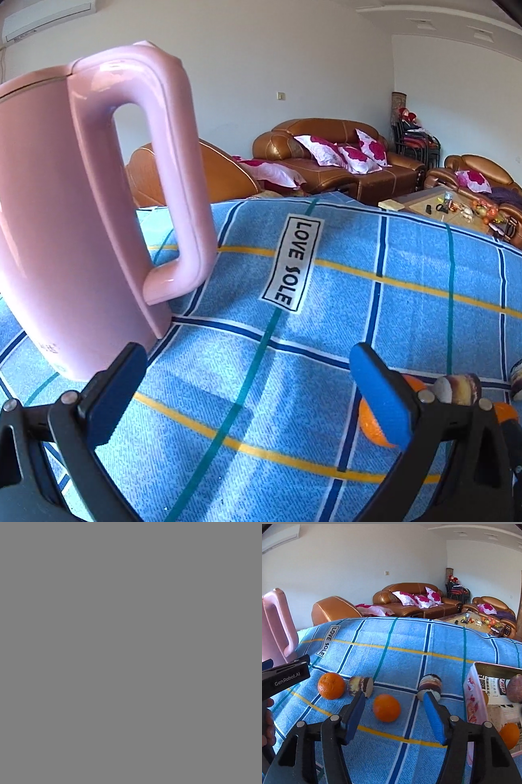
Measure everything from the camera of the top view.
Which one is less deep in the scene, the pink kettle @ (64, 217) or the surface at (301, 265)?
the pink kettle @ (64, 217)
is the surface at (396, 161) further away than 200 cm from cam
yes
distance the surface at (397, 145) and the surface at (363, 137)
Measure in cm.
110.4 cm
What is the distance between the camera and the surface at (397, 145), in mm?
3036 mm
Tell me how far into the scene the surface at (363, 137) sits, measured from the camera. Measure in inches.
96.9 in
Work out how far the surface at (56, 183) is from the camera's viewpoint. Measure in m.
0.089 m
